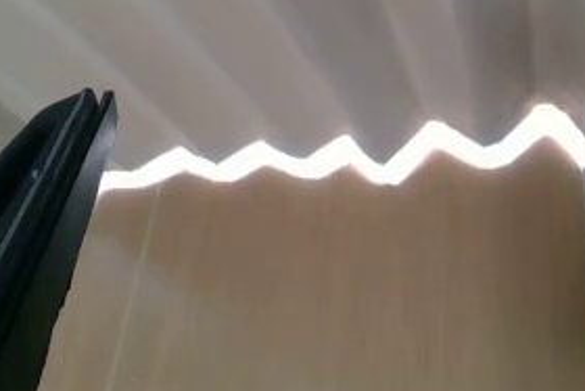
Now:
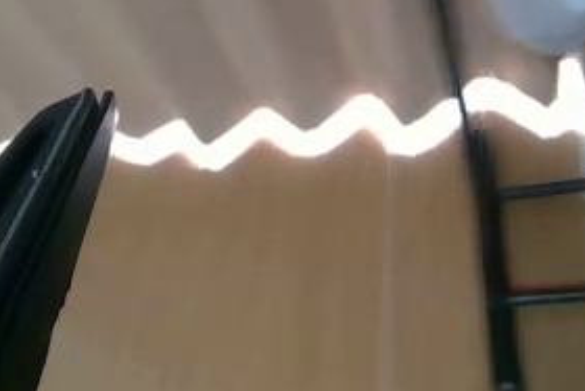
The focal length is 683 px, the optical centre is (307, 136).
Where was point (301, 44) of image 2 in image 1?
[500, 78]
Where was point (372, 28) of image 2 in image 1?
[578, 61]
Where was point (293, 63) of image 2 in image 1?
[486, 94]
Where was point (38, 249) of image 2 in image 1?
on the gripper
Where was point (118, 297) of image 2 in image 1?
[306, 321]
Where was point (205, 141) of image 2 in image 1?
[377, 159]
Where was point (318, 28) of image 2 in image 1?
[521, 63]
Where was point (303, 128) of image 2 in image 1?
[481, 147]
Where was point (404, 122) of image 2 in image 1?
out of view
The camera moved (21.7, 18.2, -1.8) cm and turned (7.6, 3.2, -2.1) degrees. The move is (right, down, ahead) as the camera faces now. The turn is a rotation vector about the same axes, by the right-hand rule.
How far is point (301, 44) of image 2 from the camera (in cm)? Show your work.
Same point in image 1: (500, 78)
Lens distortion: small
Without the rotation = (500, 78) rotated by (-7.6, -3.2, 2.1) degrees = (459, 175)
Parallax in x = 459 - 301 = 158 px
Pixels from centre = 459 - 307 = 152 px
Depth = (focal length * move right - pixels from centre * move ahead) / parallax = (683 * 21.7 - 152 * (-1.8)) / 158 = (14821.1 - (-273.6)) / 158 = 15094.7 / 158 = 95.5 cm
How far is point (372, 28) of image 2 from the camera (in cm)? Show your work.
Same point in image 1: (578, 61)
Lens distortion: small
Without the rotation = (578, 61) rotated by (-7.6, -3.2, 2.1) degrees = (534, 162)
Parallax in x = 534 - 372 = 162 px
Pixels from centre = 534 - 307 = 227 px
Depth = (focal length * move right - pixels from centre * move ahead) / parallax = (683 * 21.7 - 227 * (-1.8)) / 162 = (14821.1 - (-408.6)) / 162 = 15229.7 / 162 = 94.0 cm
